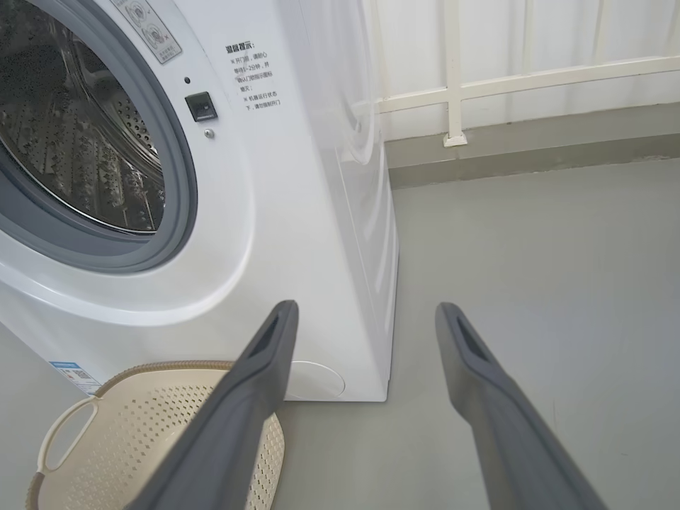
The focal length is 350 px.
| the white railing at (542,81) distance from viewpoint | 910 mm |
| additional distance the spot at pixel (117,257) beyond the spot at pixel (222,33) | 187 mm |
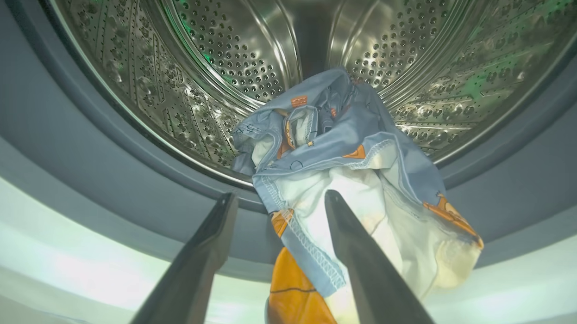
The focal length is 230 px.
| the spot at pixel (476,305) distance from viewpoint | 167 mm |
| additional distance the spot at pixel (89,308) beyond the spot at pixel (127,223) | 28 mm |
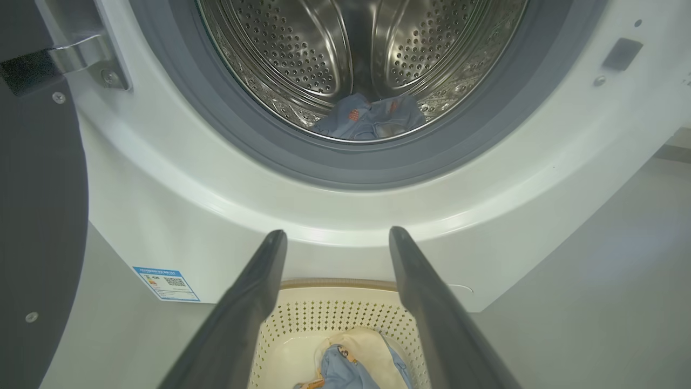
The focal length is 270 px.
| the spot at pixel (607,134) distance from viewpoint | 226 mm |
